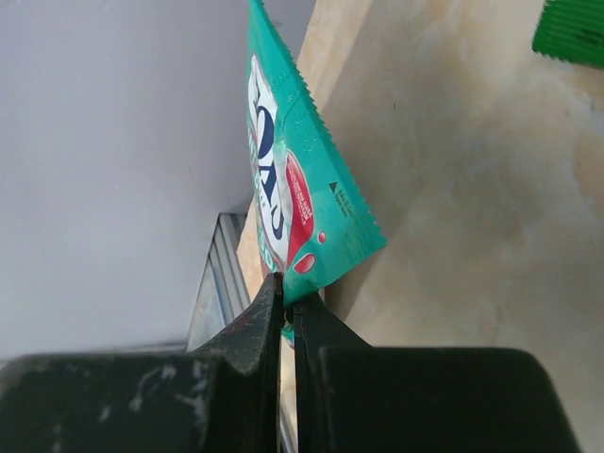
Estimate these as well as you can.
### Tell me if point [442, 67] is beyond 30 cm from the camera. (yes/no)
no

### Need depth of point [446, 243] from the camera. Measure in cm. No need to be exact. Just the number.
14

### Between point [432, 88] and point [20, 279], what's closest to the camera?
point [432, 88]

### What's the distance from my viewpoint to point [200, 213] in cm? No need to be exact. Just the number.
43

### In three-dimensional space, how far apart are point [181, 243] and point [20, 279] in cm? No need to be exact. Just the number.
18

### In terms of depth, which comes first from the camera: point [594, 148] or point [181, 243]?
point [594, 148]

